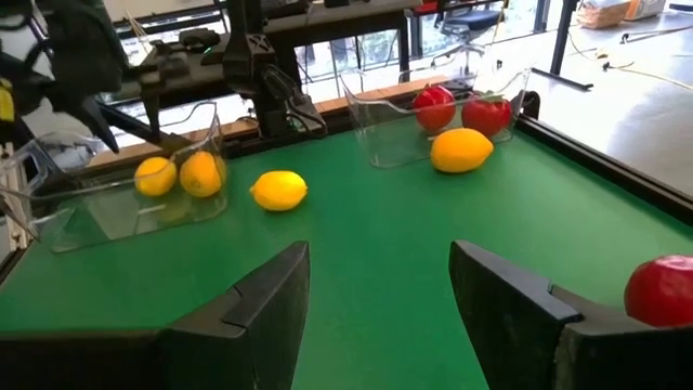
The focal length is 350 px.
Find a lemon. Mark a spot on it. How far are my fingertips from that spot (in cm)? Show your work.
Where the fingertips would meet: pixel (388, 253), depth ≈ 10.9 cm
Lemon: pixel (279, 189), depth ≈ 43.0 cm
Ahead = object depth - fingertip depth = 43.0 - 10.9 = 32.1 cm
Right of the fingertips ≈ -10.3 cm
Down from the fingertips ≈ -2.5 cm
Distance = √(ahead² + right² + down²) = √(32.1² + (-10.3)² + (-2.5)²) = 33.8 cm
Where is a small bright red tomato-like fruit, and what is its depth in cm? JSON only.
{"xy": [434, 106], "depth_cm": 48.7}
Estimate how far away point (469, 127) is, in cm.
51.3
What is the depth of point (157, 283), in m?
0.37
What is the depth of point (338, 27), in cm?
89.3
